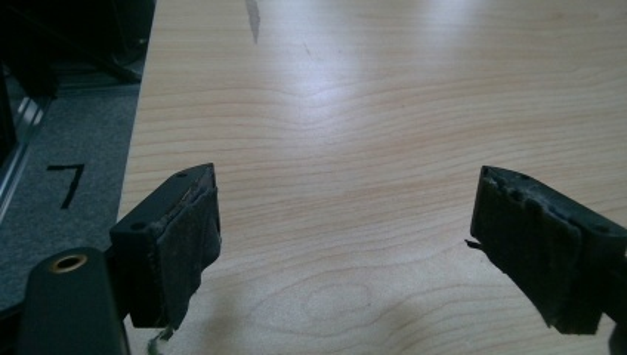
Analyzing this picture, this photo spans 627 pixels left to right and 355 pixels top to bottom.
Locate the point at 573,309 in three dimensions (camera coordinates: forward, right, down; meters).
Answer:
(0.068, 0.055, 0.028)

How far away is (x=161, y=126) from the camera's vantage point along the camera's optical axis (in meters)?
0.164

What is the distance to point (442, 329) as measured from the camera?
113 millimetres

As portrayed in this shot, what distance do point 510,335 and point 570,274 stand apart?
62mm

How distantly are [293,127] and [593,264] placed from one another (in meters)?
0.135

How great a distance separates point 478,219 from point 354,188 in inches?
2.49

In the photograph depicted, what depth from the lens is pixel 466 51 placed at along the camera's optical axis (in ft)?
0.815

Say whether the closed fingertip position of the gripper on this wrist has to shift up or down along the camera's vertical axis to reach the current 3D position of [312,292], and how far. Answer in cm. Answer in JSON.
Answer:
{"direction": "down", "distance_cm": 3.4}

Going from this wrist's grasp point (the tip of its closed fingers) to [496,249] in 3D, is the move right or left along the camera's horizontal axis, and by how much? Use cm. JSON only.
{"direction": "right", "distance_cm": 4.1}

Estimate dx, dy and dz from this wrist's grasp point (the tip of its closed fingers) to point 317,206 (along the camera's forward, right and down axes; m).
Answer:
(0.028, -0.008, 0.005)

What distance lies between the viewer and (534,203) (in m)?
0.075

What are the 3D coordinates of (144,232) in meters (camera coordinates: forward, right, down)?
(0.062, -0.033, 0.011)

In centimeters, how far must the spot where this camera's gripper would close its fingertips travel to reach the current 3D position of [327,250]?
2.7

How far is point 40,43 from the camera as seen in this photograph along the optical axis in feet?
3.349

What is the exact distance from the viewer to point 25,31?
0.972 metres

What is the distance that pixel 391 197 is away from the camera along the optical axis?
5.84 inches

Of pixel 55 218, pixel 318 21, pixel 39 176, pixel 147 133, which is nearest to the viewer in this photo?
pixel 147 133

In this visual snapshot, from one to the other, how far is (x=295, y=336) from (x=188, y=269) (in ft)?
0.159

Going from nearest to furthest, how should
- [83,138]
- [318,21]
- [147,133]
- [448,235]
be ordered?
[448,235], [147,133], [318,21], [83,138]

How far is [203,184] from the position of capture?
0.287 feet

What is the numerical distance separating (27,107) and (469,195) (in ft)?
4.562

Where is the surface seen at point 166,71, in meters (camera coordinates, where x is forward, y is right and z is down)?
(0.195, -0.090, -0.065)

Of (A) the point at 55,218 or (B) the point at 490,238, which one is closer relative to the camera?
(B) the point at 490,238

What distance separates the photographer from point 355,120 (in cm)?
18.1

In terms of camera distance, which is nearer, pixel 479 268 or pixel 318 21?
pixel 479 268

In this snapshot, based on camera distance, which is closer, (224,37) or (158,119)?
(158,119)

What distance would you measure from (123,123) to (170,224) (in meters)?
1.195
